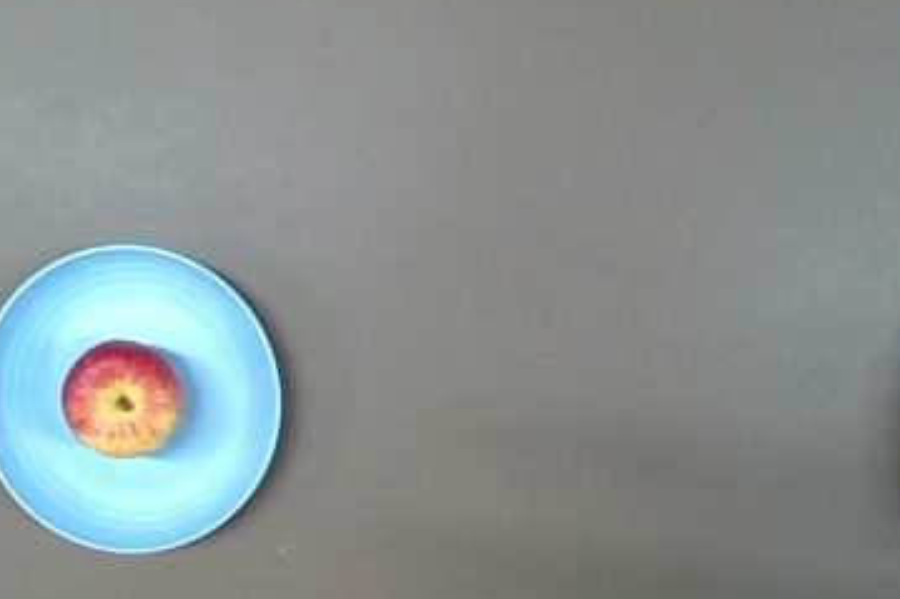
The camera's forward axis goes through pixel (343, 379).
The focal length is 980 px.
Roughly where is the apple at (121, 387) relative to the camera, in mm? Use x right, y down, z forward for the axes and give x, y, z. (-131, 5, 573)
